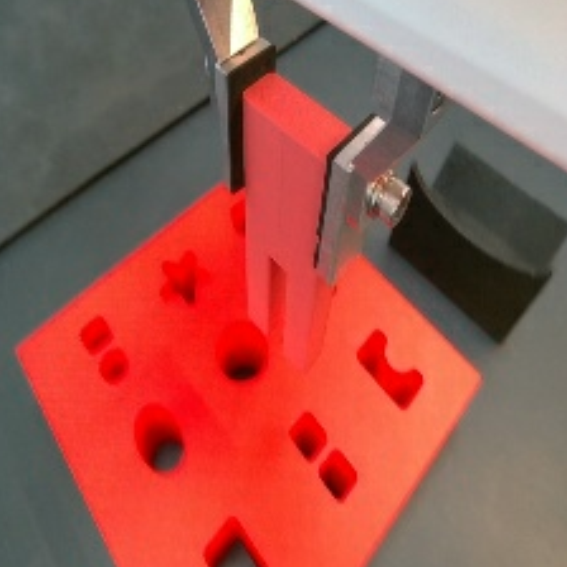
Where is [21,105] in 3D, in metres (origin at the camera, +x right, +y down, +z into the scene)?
(-0.247, -0.127, 0.360)

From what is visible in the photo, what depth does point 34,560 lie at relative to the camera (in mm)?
249

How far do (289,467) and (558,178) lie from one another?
1.287ft

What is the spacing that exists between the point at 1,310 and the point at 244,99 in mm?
315

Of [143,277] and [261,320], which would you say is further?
[143,277]

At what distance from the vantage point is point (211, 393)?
0.256m

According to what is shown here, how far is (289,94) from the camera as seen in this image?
0.131 m

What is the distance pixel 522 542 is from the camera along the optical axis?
0.272 m

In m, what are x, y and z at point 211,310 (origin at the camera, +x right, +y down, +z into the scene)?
(-0.052, 0.014, 0.285)

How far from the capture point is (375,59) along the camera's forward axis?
1.736 feet

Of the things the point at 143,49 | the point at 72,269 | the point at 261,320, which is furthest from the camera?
the point at 143,49

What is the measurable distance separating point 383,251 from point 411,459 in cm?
17.3

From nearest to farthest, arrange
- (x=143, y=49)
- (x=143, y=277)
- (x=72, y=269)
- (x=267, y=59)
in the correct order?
(x=267, y=59) → (x=143, y=277) → (x=72, y=269) → (x=143, y=49)

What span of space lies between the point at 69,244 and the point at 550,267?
456 millimetres

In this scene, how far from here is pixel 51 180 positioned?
377 millimetres

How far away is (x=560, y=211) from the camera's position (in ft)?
1.369

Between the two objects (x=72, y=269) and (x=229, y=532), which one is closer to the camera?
(x=229, y=532)

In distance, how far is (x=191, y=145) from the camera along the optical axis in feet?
1.432

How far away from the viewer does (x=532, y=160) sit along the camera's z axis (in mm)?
452

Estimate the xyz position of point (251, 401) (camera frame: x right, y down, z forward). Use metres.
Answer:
(-0.021, 0.057, 0.255)

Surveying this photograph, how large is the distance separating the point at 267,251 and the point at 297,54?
42.7cm

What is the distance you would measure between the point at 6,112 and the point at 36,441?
23.1cm

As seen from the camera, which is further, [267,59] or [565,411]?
[565,411]
